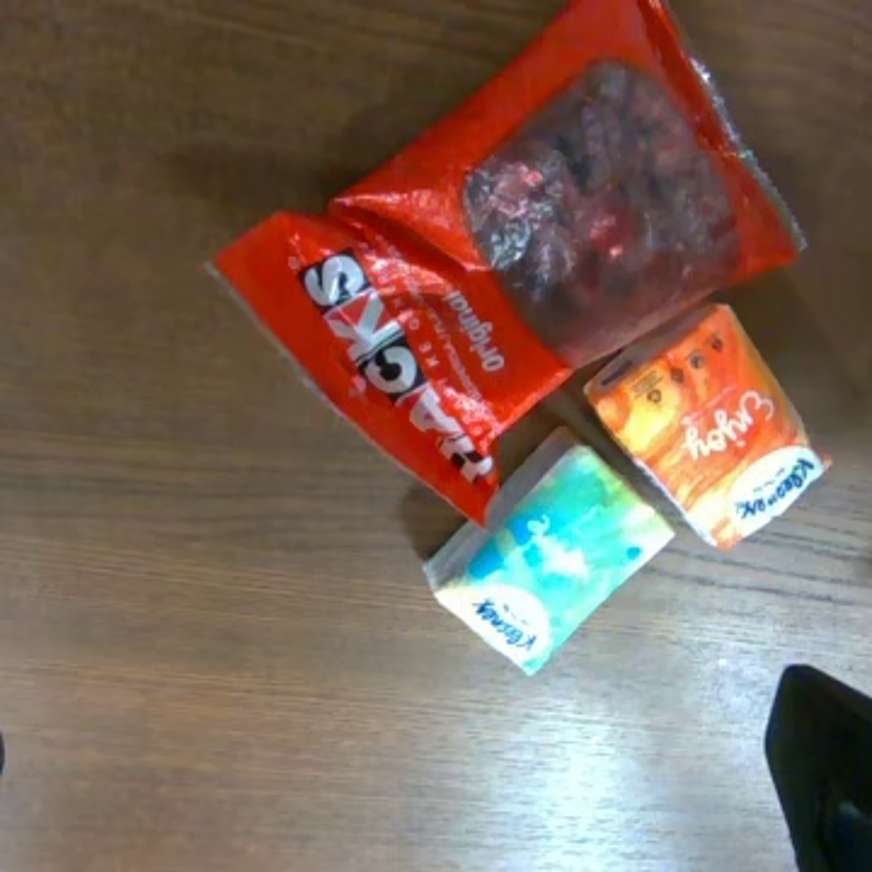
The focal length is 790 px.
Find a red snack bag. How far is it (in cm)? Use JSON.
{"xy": [572, 207], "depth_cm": 23.2}
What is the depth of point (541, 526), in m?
0.265
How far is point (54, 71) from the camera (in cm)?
23.6
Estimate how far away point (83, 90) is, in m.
0.239
